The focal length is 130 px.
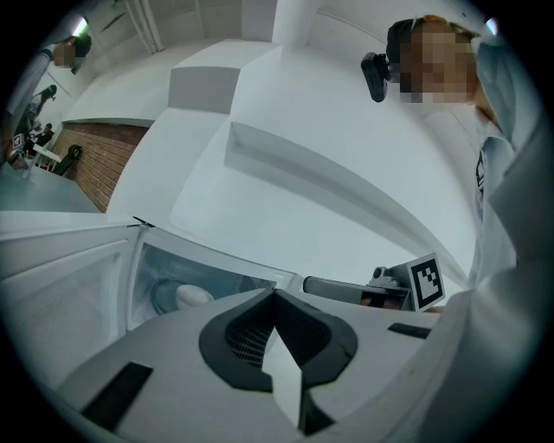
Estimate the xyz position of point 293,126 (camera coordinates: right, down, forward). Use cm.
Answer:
(7.9, -42.4, 50.8)

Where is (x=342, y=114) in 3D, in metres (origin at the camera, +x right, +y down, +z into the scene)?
(0.373, -0.602, 0.567)

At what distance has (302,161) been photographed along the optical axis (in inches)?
23.53

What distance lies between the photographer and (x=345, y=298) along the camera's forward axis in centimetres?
12.6

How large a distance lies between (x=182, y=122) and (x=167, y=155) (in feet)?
0.583

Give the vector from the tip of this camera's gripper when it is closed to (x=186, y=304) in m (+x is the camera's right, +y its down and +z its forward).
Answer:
(-0.208, 0.133, 0.119)

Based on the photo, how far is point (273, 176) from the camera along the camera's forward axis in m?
0.632

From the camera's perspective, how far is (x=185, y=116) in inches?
16.60

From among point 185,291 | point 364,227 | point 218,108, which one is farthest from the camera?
point 364,227

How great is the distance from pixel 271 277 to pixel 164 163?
556mm

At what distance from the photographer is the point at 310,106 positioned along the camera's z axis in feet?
1.773

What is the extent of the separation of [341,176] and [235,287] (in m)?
0.681

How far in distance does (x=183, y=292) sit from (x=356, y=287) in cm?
35.5

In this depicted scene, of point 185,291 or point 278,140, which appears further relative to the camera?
point 278,140

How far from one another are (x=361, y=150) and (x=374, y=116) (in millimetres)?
438

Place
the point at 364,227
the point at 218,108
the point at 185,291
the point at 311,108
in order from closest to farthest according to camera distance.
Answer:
the point at 185,291 → the point at 218,108 → the point at 311,108 → the point at 364,227

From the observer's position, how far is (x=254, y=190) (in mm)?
612

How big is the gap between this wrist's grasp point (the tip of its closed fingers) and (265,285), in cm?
24.0

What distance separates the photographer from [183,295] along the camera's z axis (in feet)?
0.803

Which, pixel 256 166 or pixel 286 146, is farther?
pixel 256 166

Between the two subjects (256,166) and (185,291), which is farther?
(256,166)

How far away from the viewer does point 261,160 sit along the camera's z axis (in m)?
0.635

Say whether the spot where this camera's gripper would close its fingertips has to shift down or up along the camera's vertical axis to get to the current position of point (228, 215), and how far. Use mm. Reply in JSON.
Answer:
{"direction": "up", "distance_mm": 78}

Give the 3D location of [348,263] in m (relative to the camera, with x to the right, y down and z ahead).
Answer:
(0.387, 0.228, 0.630)

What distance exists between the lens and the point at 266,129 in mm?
488

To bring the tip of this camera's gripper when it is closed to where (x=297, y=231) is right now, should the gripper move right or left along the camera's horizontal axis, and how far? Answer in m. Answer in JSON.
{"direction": "right", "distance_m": 0.093}

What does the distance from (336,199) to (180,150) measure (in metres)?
0.758
